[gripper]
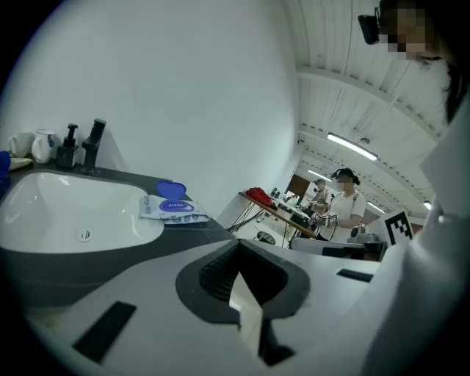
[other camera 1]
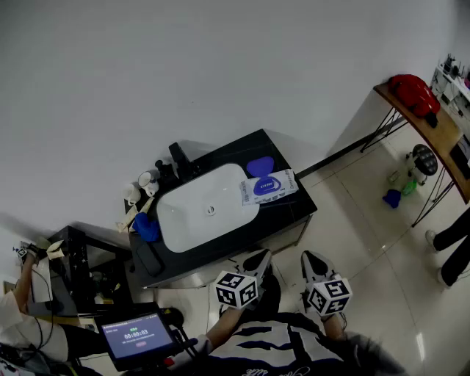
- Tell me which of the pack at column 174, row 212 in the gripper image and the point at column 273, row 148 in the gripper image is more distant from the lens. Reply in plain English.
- Of the pack at column 174, row 212 in the gripper image and the point at column 273, row 148 in the gripper image, the one farther from the camera is the point at column 273, row 148 in the gripper image.
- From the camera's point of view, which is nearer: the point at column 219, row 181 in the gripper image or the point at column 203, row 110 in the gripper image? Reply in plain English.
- Checking the point at column 219, row 181 in the gripper image against the point at column 203, row 110 in the gripper image, the one with less depth is the point at column 203, row 110 in the gripper image.
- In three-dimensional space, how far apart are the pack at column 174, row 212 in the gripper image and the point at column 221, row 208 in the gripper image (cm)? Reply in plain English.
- The point at column 221, row 208 in the gripper image lies at a distance from the pack at column 174, row 212 in the gripper image of about 97.9 centimetres.
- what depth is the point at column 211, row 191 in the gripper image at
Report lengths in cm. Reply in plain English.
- From the lens, the point at column 211, row 191 in the gripper image is about 93.9 centimetres away.
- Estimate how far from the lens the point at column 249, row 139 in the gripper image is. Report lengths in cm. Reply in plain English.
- Along the camera's viewing axis, the point at column 249, row 139 in the gripper image is 104.7 centimetres out.
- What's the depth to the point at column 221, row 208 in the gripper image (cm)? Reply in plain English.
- The z-distance from the camera to the point at column 221, row 208 in the gripper image is 124.8 centimetres.
